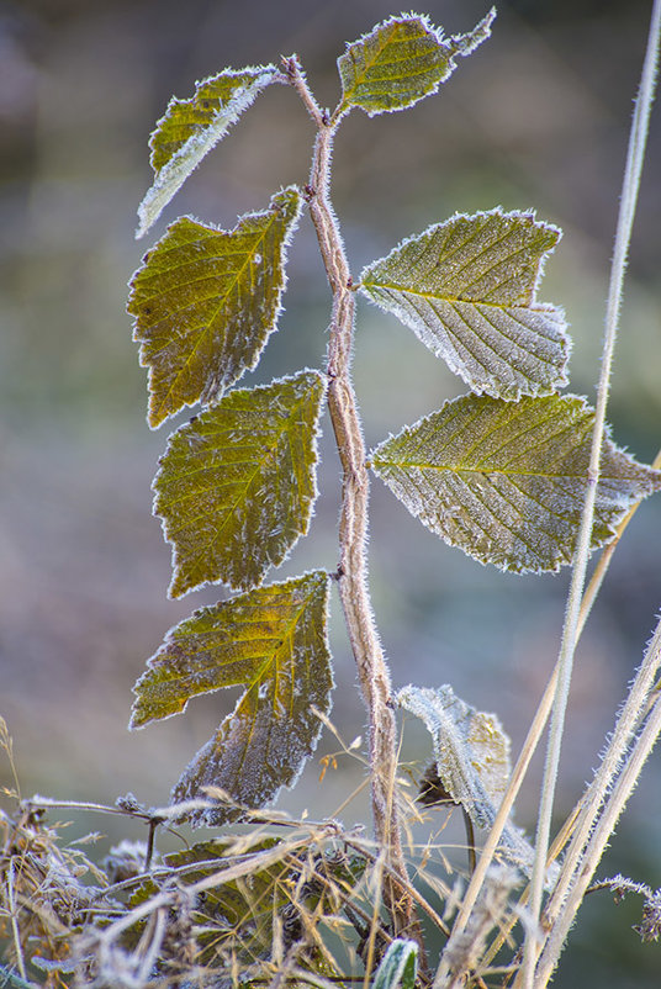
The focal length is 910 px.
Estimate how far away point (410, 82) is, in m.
0.18
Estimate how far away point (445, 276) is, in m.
0.18
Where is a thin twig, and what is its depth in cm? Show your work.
Position in the image: (353, 513)
Edge pixels: (297, 63), (421, 945)
Apparent size = sqrt((421 - 297)^2 + (945 - 63)^2) = 891 px
Actual size ≈ 18.0 cm
Depth = focal length * actual size / apparent size = 910 * 18.0 / 891 = 18.4 cm
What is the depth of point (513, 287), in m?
0.18
